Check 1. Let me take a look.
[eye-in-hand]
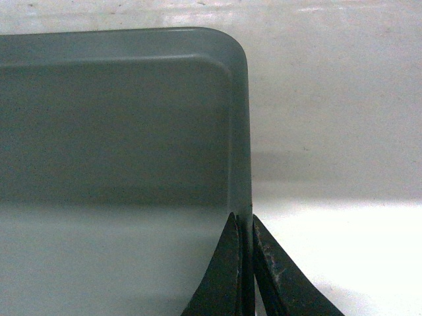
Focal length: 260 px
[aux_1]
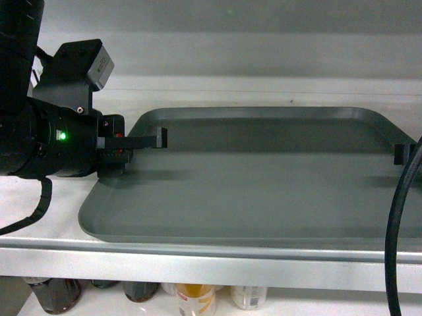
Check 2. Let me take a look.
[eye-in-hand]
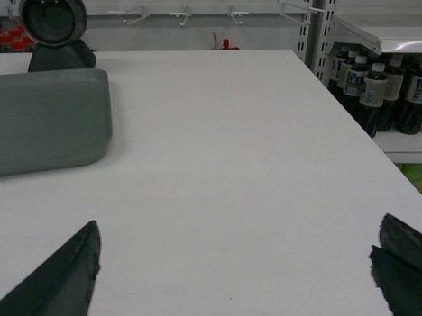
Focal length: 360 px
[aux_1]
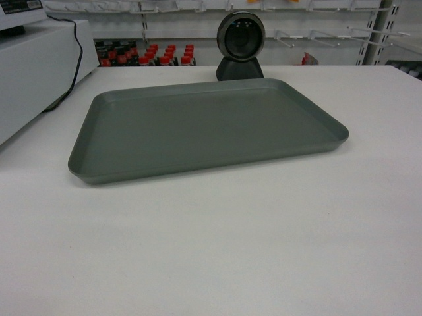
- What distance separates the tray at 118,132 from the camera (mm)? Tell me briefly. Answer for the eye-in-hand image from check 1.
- Close to 136 mm.
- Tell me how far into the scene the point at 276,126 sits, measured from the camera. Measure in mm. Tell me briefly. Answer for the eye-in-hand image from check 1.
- About 172 mm from the camera.
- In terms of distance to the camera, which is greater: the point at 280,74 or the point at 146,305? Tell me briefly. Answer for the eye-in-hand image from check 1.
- The point at 280,74, it's more distant.
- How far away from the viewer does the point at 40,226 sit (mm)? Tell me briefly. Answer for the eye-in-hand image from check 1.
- That's 111 mm.
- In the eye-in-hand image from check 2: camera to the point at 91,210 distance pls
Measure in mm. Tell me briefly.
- The depth is 291 mm.
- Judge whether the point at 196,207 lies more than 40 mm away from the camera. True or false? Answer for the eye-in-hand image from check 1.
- true
